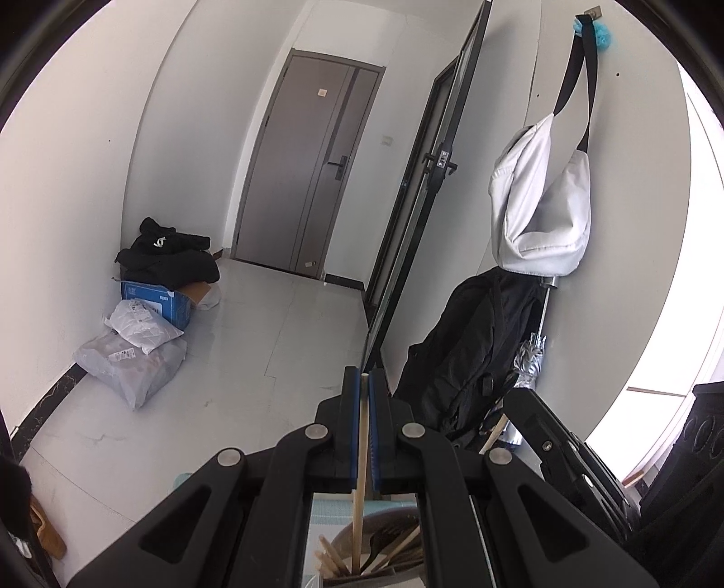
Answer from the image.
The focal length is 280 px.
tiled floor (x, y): column 254, row 353
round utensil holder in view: Y
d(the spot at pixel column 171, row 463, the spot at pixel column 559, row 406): 37.7 in
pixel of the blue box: column 154, row 303
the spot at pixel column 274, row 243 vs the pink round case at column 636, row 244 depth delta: pink round case not found
